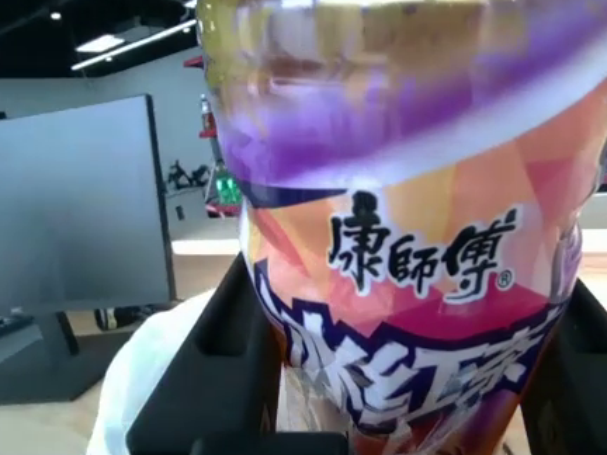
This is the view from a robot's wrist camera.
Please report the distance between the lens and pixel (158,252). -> That's 0.661 m.
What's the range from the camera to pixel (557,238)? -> Close to 0.065 m.
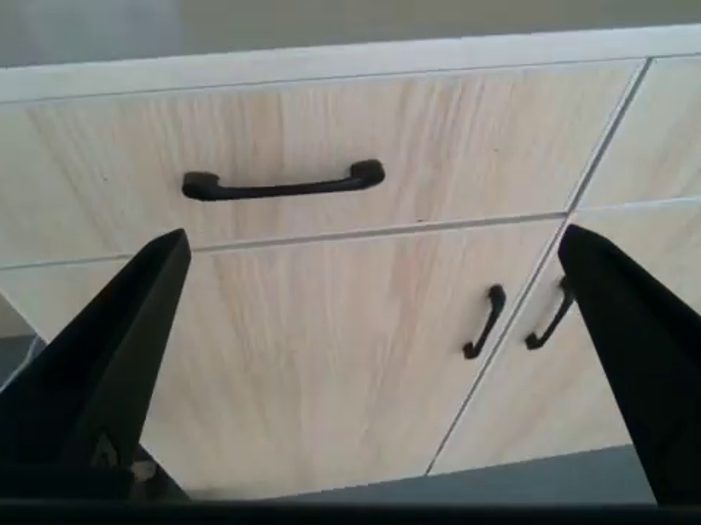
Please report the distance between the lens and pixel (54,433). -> That's 0.064 m.
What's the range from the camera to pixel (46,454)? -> Close to 0.061 m.
